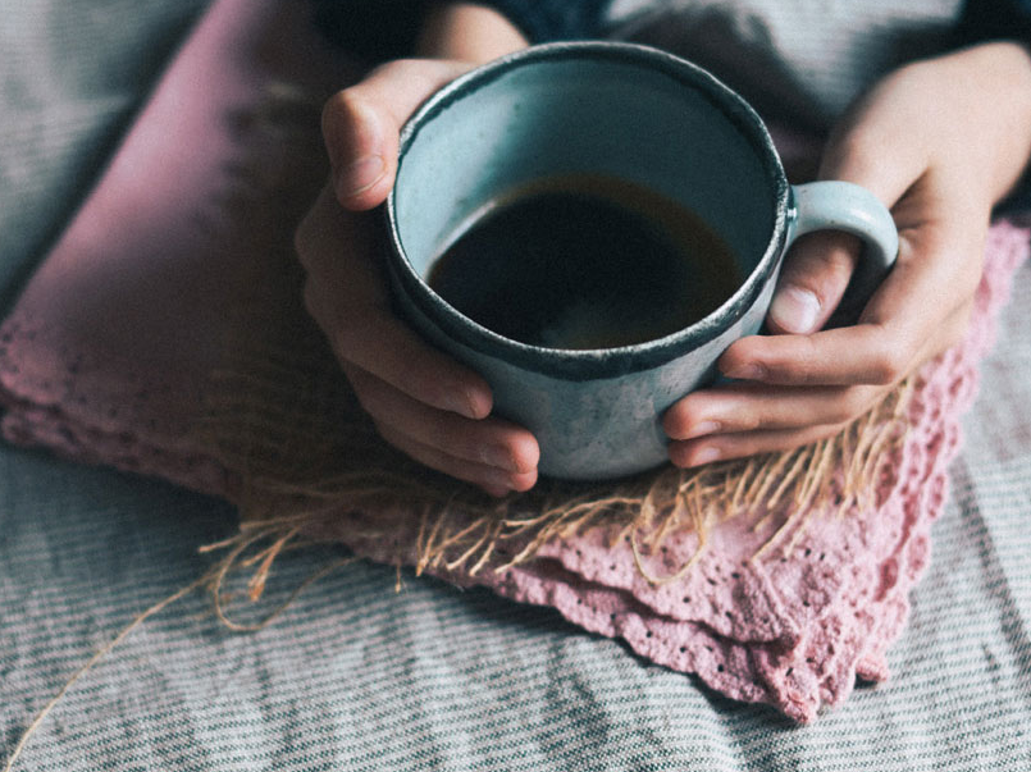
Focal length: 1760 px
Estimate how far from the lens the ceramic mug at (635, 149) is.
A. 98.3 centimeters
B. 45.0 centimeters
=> B. 45.0 centimeters
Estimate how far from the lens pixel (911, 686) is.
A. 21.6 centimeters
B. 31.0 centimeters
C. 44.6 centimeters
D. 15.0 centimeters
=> C. 44.6 centimeters
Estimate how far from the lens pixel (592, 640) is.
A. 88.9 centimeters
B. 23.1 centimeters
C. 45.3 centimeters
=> C. 45.3 centimeters
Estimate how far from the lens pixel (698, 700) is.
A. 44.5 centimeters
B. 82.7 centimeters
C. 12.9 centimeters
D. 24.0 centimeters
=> A. 44.5 centimeters
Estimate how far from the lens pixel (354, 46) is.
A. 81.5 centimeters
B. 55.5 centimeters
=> B. 55.5 centimeters
